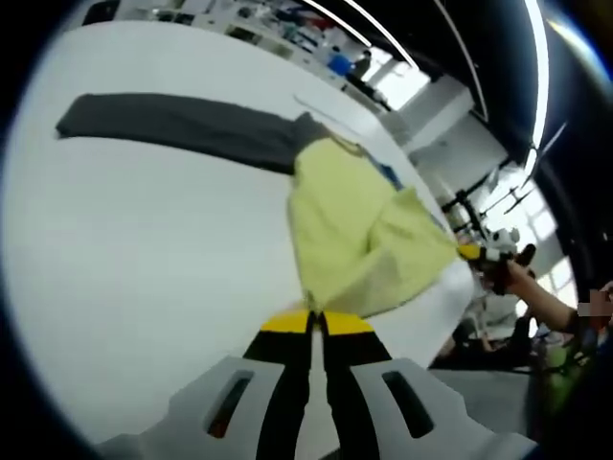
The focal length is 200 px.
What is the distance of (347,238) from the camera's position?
227 millimetres

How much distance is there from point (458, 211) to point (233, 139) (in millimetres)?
2234

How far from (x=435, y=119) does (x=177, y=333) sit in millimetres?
4721

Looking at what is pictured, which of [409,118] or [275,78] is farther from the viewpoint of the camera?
[409,118]

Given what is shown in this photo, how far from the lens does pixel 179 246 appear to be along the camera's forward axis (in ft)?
0.376

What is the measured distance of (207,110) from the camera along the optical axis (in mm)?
202

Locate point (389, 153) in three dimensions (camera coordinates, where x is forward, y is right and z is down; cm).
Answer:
(68.3, 27.4, -26.2)

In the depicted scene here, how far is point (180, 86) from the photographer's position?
7.71 inches

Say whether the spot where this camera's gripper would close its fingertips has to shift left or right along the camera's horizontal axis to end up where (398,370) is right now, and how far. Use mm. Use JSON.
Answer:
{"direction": "right", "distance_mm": 32}

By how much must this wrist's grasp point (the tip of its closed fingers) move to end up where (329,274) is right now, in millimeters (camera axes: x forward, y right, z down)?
(57, 16, -5)

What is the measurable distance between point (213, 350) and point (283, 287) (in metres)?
0.072

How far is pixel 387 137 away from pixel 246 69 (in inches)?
29.75

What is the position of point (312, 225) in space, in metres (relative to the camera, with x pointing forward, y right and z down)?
(0.205, -0.002, 0.001)

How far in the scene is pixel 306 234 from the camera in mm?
194

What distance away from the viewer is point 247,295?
0.128 m

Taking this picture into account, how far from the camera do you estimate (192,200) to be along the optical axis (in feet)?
0.452

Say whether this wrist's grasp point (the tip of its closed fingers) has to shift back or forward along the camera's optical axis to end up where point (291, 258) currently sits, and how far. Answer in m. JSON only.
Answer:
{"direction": "forward", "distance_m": 0.045}

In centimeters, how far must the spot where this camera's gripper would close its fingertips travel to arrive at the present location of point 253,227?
7.8

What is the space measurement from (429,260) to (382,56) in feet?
22.186

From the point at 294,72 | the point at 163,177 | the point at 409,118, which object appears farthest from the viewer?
the point at 409,118

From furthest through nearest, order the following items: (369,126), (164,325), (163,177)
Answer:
(369,126), (163,177), (164,325)

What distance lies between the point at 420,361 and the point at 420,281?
0.115 m

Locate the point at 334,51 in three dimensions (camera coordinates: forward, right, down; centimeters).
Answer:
(198.4, 26.6, -232.8)

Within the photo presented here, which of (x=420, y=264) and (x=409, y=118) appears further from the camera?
(x=409, y=118)

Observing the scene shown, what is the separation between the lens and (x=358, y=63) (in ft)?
11.640

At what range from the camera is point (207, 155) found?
170 millimetres

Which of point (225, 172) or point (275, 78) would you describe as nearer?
point (225, 172)
